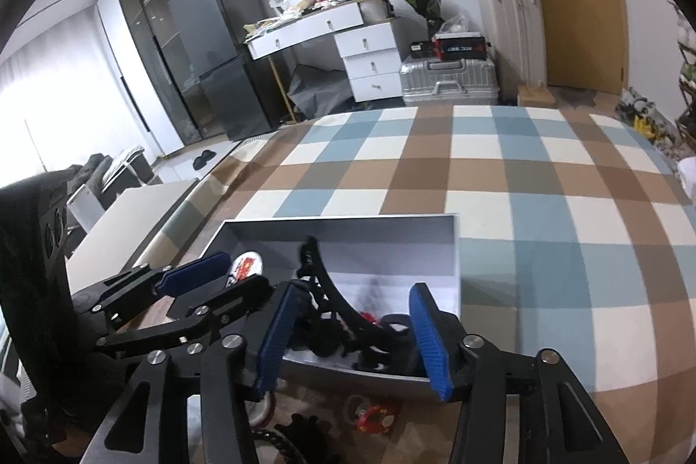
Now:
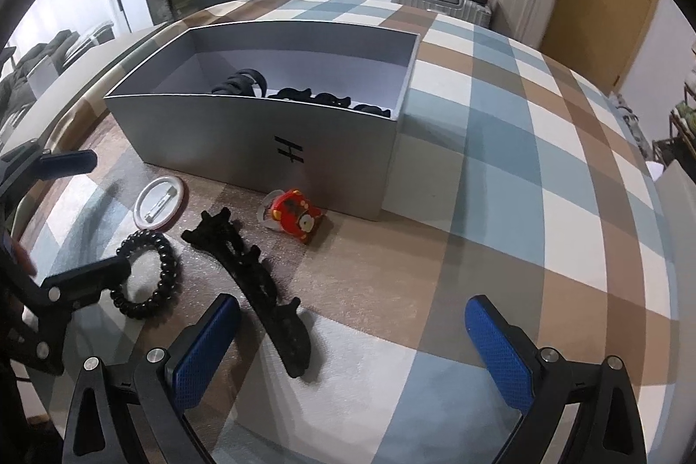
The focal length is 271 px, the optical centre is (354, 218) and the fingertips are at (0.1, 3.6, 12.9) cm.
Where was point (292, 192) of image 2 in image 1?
[373, 408]
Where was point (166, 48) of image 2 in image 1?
[211, 245]
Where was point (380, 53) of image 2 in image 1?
[423, 239]
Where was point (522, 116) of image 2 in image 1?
[563, 223]
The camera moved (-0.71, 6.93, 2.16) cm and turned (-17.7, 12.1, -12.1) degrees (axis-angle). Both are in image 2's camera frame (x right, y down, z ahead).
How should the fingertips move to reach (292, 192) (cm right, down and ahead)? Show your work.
Same point in image 1: (373, 408)
Lens distortion: too large to triangulate
Depth by eye ≈ 11.7 cm
Right of the camera = (x − centre x) × depth / focal length = (292 − 354) × 11.7 / 271 = -2.7 cm
Down from the camera = (y − centre y) × depth / focal length = (192 − 218) × 11.7 / 271 = -1.1 cm
Offset = (right, down, depth) − fingertips = (-2.7, -1.1, 11.7) − (0.1, 3.6, 12.9) = (-2.8, -4.7, -1.2) cm
Between the fingers? no
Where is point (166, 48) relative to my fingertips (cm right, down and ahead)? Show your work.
Same point in image 1: (211, 245)
Lens distortion: too large to triangulate
Depth by eye ≈ 13.5 cm
Right of the camera ≈ -14.0 cm
Down from the camera ≈ -12.6 cm
Offset = (right, down, depth) − fingertips = (-14.0, -12.6, 13.5) − (0.1, 3.6, 12.9) = (-14.1, -16.2, 0.6) cm
Between the fingers? no
